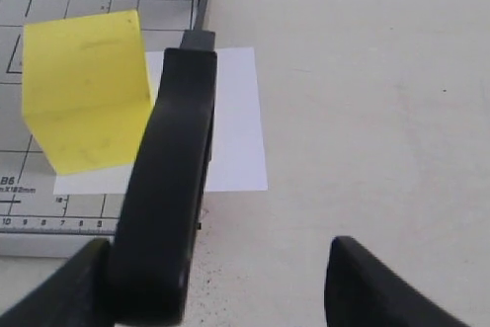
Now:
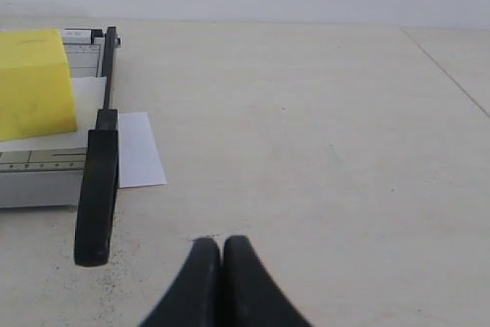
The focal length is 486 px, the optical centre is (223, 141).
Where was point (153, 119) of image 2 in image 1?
[260, 102]
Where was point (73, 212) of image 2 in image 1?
hidden
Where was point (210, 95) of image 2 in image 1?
[339, 59]
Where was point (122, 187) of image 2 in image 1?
[218, 226]
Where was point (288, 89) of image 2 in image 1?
[453, 51]
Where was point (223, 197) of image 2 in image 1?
hidden
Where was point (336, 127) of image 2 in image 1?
out of view
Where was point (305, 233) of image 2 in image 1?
out of view
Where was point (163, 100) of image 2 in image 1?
[274, 66]
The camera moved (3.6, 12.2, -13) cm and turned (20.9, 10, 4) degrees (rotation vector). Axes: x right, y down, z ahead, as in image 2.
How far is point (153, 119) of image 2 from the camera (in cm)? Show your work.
Match in image 1: (260, 102)
Lens distortion: small
Without the rotation = (260, 102) rotated by (-20.9, -10, -4) degrees = (177, 284)
Parallax in y = 284 - 119 = 165 px
Pixels from centre = 284 - 141 = 143 px
Depth = (focal length · move down - pixels from centre · move ahead) / parallax = (486 · 12.2 - 143 · (-13)) / 165 = (5929.2 - (-1859)) / 165 = 7788.2 / 165 = 47.2 cm
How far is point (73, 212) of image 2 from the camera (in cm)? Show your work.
Match in image 1: hidden, so can't triangulate
Estimated depth ≈ 36.3 cm
